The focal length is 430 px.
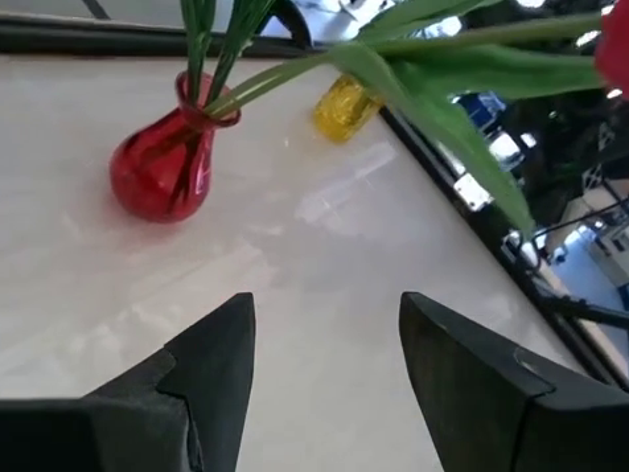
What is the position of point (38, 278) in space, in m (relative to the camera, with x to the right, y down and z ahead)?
(-0.159, 0.024, 0.236)

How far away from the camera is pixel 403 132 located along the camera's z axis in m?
0.70

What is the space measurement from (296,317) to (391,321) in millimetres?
121

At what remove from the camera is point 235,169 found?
1.308ft

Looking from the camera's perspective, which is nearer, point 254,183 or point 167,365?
point 167,365

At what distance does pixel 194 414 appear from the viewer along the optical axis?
0.06 m

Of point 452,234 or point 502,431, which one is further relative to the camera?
point 452,234

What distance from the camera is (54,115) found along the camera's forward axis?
301mm

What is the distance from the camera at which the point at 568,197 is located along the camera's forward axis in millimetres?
592

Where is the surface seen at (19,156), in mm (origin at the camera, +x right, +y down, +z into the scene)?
(-193, -52, 267)

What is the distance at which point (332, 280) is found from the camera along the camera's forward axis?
1.319ft

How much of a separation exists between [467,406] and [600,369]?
745mm

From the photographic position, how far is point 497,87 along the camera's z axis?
0.460 ft

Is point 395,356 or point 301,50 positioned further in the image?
point 301,50

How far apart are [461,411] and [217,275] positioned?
0.26 meters

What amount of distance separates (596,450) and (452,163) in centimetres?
73.3

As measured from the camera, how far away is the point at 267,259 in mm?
363

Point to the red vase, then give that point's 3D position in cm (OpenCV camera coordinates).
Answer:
(164,169), at (-9.9, -4.3, 27.6)
